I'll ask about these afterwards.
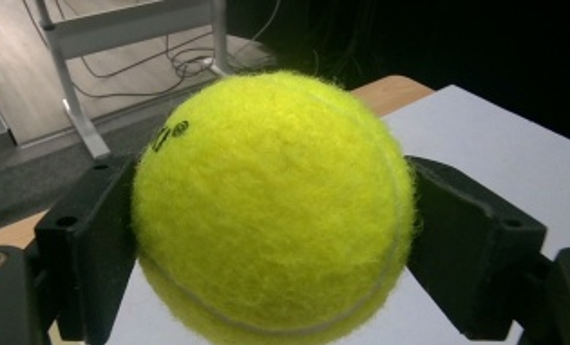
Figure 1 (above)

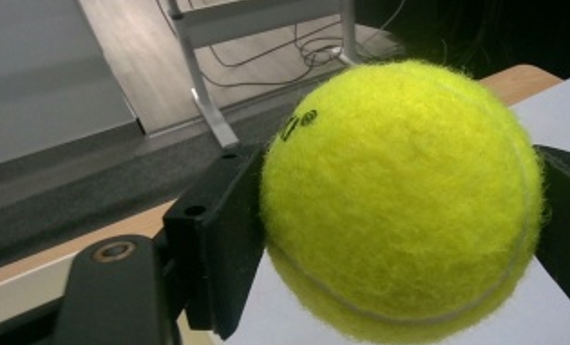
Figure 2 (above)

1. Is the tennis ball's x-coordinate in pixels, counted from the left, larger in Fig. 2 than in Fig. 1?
yes
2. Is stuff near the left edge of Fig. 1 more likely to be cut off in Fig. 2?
no
